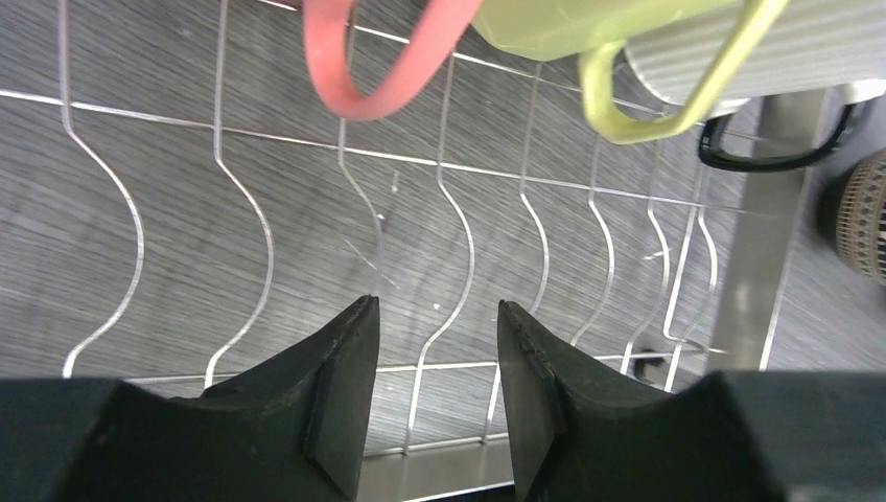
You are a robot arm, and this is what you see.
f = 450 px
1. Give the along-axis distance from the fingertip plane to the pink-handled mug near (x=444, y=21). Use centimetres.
2.0
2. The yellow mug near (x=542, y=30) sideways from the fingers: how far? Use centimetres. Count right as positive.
3.6
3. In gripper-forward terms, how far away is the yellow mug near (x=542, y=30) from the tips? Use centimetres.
7.3
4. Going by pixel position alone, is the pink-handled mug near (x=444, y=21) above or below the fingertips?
above
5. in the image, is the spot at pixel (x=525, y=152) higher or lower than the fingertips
higher
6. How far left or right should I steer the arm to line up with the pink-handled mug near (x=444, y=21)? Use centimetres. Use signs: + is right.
0.3
